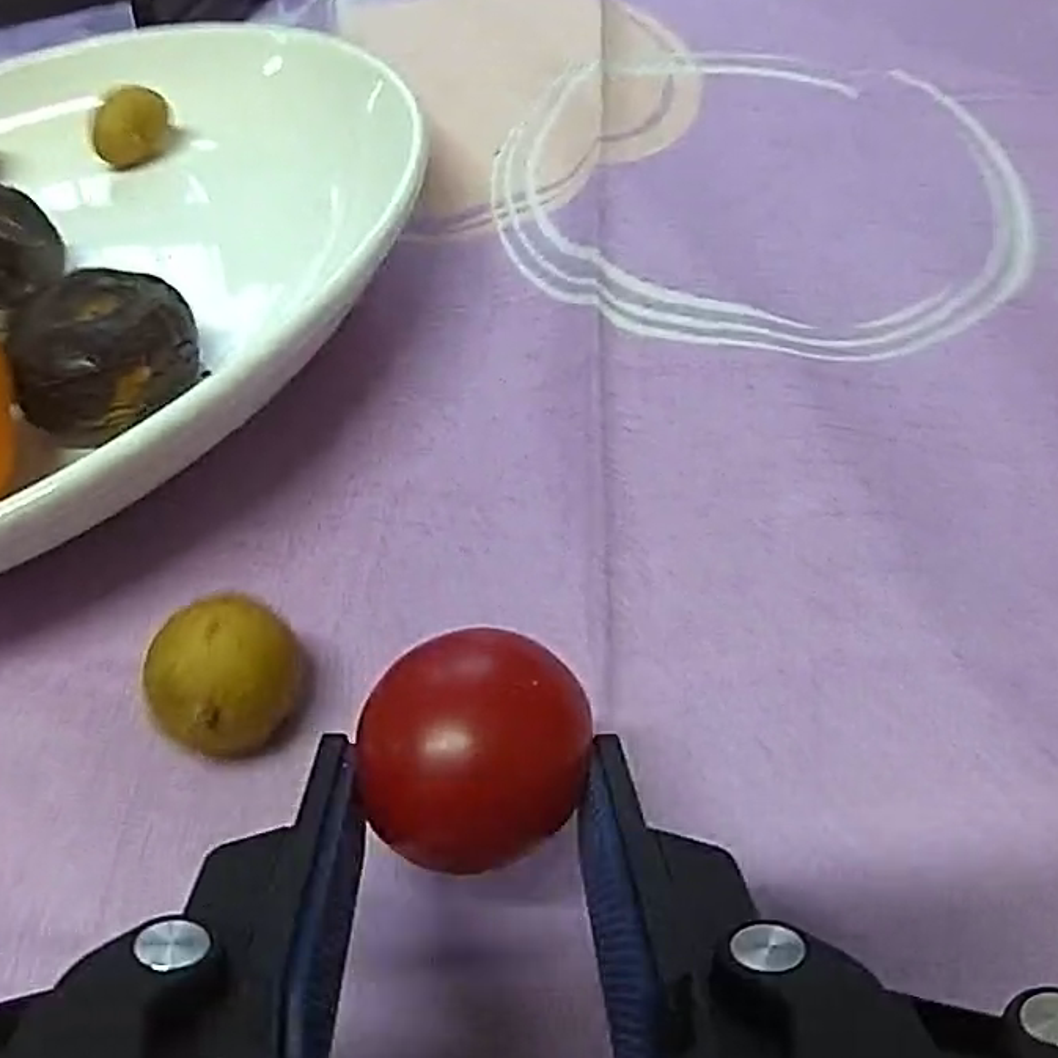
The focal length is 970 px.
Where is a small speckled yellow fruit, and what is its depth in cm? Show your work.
Pixel: (227, 672)
Endpoints: (160, 628), (284, 722)
Span in the image = sqrt((284 - 160)**2 + (722 - 628)**2) = 156 px
True span ~ 2.5 cm
Depth = focal length * true span / span in the image = 970 * 2.5 / 156 = 15.5 cm
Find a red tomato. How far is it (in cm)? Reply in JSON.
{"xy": [470, 742], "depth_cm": 10.5}
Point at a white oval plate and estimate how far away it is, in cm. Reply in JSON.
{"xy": [288, 183], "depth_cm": 25.6}
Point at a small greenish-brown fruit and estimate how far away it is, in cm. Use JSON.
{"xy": [131, 126], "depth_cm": 27.2}
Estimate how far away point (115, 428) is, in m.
0.190
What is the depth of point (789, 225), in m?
0.225
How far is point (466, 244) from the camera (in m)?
0.240
